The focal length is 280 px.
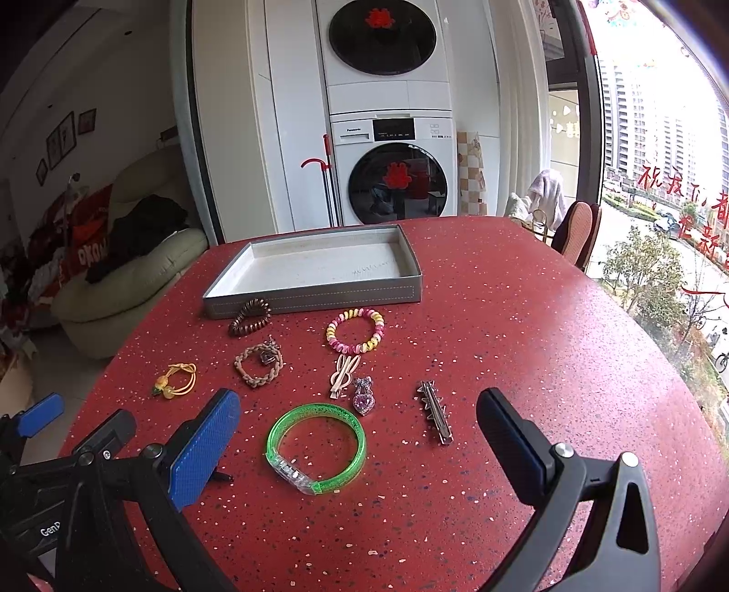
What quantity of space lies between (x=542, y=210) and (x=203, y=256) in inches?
42.19

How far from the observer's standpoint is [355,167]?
1.228 meters

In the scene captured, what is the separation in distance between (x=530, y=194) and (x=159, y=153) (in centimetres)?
191.9

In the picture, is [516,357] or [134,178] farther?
[134,178]

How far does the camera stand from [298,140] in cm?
117.9

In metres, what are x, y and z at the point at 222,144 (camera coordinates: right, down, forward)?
(-0.553, -0.683, 0.905)

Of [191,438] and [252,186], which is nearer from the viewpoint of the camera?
[191,438]

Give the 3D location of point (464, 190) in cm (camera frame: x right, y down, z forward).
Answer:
(57.9, -64.6, 132.6)

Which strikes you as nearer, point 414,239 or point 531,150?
point 414,239

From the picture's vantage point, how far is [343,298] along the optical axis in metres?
0.341

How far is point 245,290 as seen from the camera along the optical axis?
418 mm

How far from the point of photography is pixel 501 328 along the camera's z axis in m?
0.284

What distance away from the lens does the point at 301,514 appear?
0.150 metres

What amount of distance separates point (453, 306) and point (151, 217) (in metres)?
1.420

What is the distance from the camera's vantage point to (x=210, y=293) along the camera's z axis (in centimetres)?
36.1

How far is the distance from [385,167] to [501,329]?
1.183 meters

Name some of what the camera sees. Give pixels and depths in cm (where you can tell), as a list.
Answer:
- grey tray (319, 298): 34.0 cm
- brown bead bracelet (249, 316)
- pink-yellow bracelet (356, 337)
- charm (259, 359): 28.7 cm
- shoe (577, 234): 66.2 cm
- red speckled table (524, 364): 23.6 cm

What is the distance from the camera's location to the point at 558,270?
375mm
